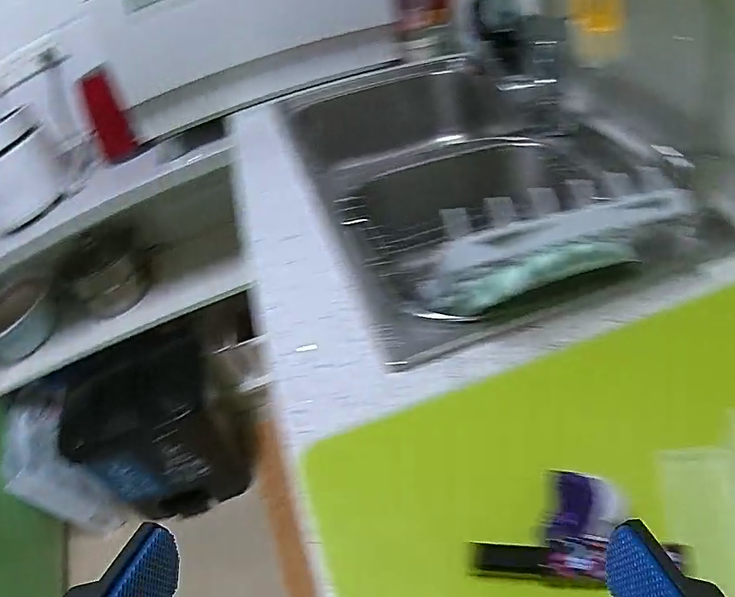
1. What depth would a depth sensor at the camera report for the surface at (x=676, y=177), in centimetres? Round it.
46 centimetres
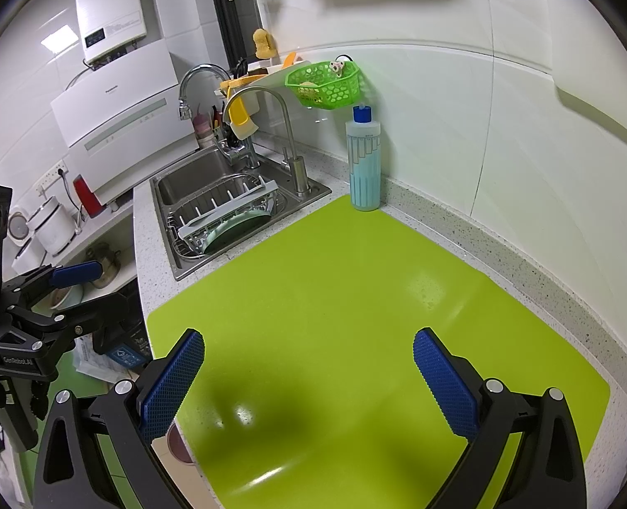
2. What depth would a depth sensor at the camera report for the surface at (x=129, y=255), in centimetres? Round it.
124 centimetres
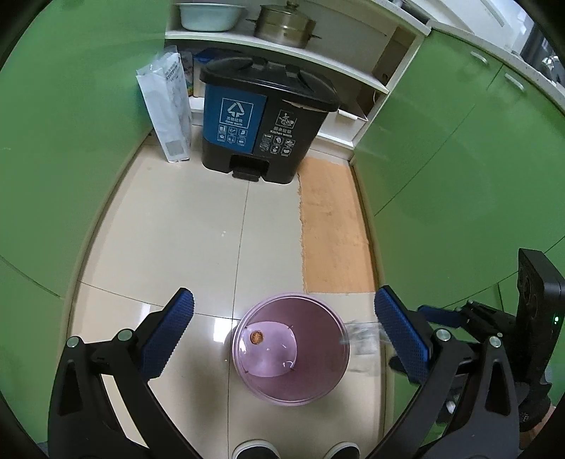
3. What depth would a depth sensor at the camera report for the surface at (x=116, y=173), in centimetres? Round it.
55 centimetres
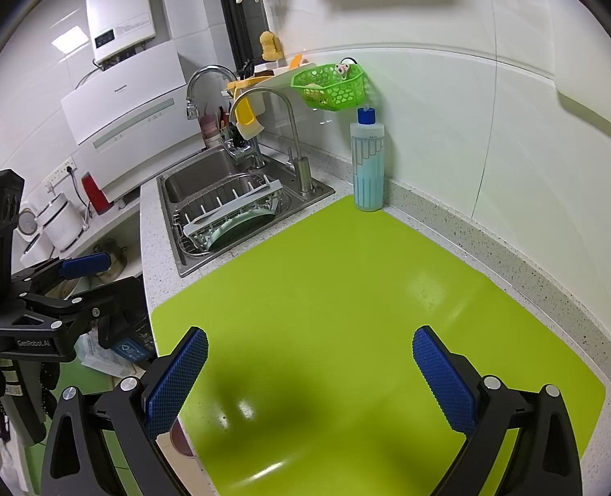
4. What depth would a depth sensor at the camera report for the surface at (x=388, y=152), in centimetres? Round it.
45 centimetres
